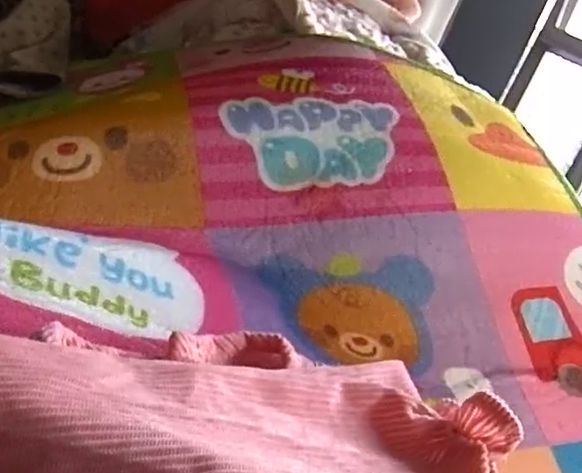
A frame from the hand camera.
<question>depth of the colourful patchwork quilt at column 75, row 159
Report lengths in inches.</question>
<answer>18.2 in from the camera.</answer>
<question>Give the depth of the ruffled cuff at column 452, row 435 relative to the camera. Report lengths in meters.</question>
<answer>0.259 m from the camera.</answer>
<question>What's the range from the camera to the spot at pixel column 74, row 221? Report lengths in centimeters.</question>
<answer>That's 43.2 cm.</answer>
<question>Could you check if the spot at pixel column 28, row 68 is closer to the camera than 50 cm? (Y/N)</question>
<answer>N</answer>
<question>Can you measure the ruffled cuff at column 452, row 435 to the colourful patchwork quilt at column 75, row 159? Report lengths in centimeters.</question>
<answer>Somewhere around 33.4 cm.</answer>
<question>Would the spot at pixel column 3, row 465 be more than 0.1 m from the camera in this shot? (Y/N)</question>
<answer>Y</answer>
